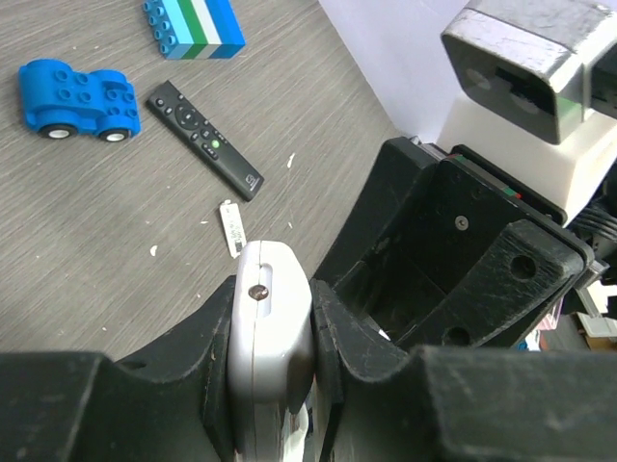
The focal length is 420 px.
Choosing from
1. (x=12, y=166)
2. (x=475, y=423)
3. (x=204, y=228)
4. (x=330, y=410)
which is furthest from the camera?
(x=204, y=228)

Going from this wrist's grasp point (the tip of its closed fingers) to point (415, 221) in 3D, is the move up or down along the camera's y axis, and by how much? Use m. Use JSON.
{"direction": "up", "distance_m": 0.023}

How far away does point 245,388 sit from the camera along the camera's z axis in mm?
92

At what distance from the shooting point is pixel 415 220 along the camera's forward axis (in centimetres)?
17.9

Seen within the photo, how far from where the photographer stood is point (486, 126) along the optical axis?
158mm

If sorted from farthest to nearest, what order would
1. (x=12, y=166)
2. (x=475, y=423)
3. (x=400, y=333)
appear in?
(x=12, y=166), (x=400, y=333), (x=475, y=423)

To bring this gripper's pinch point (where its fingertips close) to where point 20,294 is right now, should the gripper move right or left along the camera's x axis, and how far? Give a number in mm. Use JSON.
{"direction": "left", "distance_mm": 205}

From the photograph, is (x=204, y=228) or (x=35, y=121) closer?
(x=35, y=121)

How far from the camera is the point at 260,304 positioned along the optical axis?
10.2 centimetres

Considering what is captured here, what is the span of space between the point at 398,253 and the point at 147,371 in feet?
0.460

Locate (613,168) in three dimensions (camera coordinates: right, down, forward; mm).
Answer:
(134, -27, 192)

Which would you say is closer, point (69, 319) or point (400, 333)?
point (400, 333)

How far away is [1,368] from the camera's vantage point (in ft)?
0.105

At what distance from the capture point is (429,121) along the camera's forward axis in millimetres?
764

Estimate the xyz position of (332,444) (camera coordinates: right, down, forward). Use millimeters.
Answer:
(4, 39, 77)

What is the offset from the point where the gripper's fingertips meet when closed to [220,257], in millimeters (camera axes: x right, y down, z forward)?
(-81, 9, 287)

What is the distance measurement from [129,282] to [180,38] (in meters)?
0.255

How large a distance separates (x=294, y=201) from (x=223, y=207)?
11.8cm

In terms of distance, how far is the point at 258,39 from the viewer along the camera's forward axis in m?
0.558

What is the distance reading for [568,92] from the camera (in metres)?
0.118

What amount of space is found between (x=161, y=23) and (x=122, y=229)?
0.223 metres

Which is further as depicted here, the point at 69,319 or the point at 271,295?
the point at 69,319

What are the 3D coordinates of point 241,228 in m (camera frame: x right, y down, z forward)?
(-0.075, -0.003, 0.457)

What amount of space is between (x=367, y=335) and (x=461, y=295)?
71 millimetres

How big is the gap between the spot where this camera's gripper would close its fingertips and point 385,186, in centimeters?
6.1

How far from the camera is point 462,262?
168 mm

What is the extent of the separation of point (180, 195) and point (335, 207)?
0.798 ft
